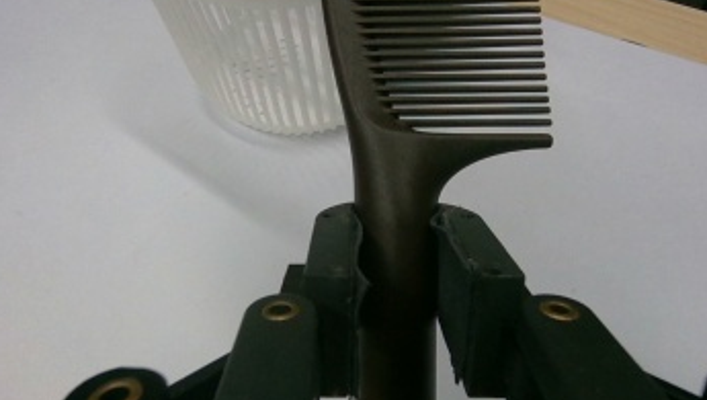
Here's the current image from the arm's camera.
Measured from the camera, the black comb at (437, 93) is 0.086 m away.
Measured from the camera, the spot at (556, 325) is 0.064 m away.
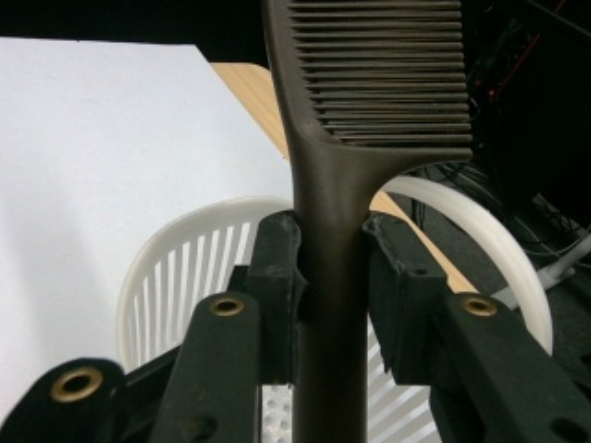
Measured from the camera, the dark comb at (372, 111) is 0.098 m away.
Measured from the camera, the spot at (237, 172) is 0.321 m away.
